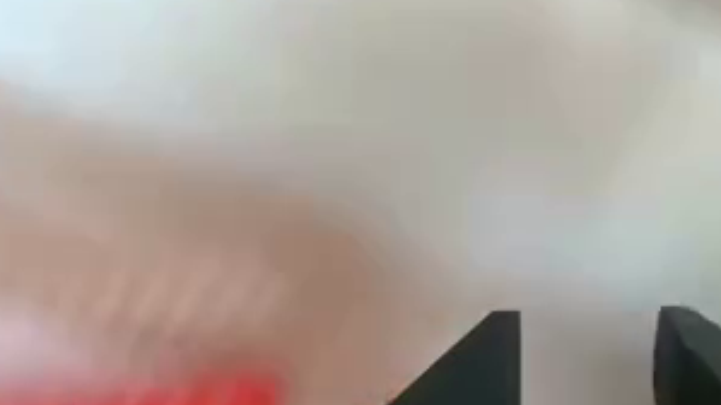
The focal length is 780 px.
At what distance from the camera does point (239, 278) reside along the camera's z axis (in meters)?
0.14

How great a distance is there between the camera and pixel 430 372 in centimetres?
8.4

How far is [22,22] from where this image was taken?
124 millimetres

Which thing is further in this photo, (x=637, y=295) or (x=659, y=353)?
(x=637, y=295)

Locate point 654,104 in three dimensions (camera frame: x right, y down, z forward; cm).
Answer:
(4.6, -1.6, 11.8)

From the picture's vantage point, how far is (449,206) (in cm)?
12.9

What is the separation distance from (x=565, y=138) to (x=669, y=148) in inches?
0.68

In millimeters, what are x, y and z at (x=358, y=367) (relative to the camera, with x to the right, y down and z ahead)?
(0, 30, 144)

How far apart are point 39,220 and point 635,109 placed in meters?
0.10

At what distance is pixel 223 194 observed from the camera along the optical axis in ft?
0.43

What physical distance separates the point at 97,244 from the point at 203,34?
0.04m

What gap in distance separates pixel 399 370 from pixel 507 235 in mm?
33

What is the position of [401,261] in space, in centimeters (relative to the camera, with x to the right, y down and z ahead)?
(0.7, 1.0, 13.4)

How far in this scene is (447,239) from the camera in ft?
0.43

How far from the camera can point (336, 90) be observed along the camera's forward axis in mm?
123

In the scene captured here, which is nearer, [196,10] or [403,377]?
[196,10]

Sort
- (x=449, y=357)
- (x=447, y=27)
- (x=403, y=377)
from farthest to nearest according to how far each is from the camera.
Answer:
(x=403, y=377) → (x=447, y=27) → (x=449, y=357)

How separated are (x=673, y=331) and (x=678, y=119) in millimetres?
42

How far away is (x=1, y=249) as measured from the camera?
0.459 ft

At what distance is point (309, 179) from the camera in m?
0.13

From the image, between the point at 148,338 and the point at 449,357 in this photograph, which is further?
the point at 148,338

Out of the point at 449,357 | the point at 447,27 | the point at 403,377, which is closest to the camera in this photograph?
the point at 449,357

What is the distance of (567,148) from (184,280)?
0.221 ft
